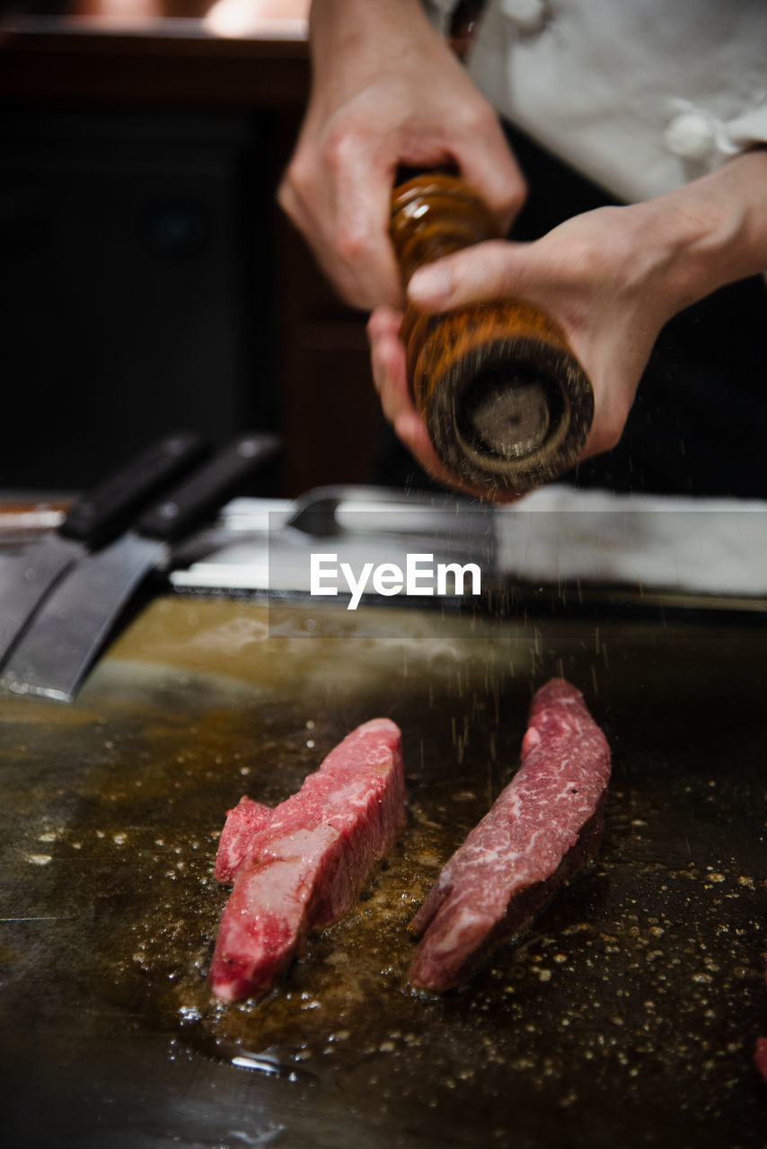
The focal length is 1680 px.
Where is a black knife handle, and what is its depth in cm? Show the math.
Location: (131, 488)
Opposite edges: (66, 537), (200, 435)
Span in the image = sqrt((200 - 66)^2 + (537 - 435)^2) = 168 px
Real span ≈ 7.6 cm
Depth = focal length * real span / span in the image = 1680 * 7.6 / 168 = 76.0 cm
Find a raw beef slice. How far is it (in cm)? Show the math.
Location: (519, 842)
Opposite edges: (431, 989), (590, 716)
Span in the image = sqrt((590 - 431)^2 + (989 - 716)^2) = 316 px
Real span ≈ 10.1 cm
Depth = focal length * real span / span in the image = 1680 * 10.1 / 316 = 53.7 cm
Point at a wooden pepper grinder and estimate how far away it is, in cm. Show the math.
Location: (485, 356)
Opposite edges: (414, 177), (536, 485)
Span in the image = sqrt((536 - 414)^2 + (485 - 177)^2) = 331 px
Real span ≈ 10.2 cm
Depth = focal length * real span / span in the image = 1680 * 10.2 / 331 = 51.8 cm
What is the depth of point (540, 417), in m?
0.52
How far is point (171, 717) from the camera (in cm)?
64.2
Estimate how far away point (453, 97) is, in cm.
65.8
